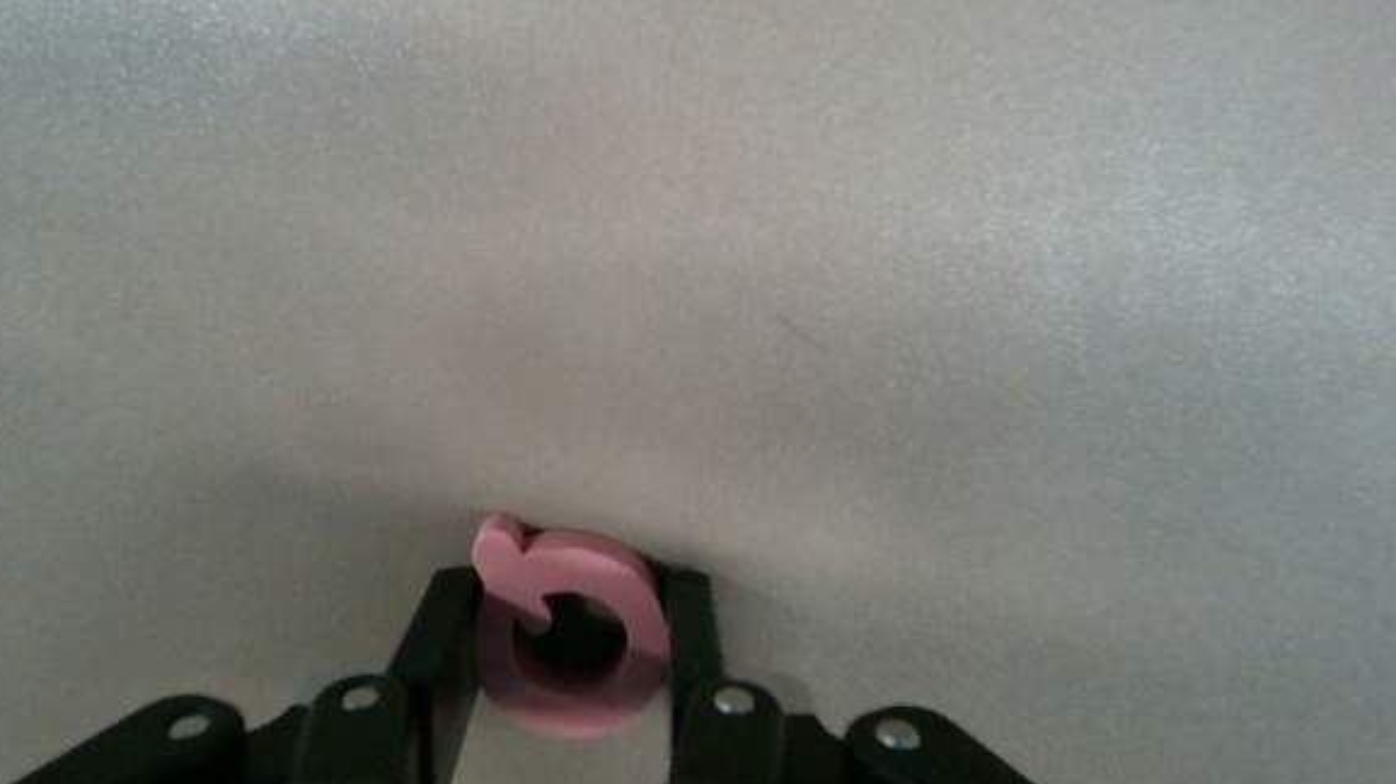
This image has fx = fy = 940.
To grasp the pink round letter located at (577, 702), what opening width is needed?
About 0.030 m.
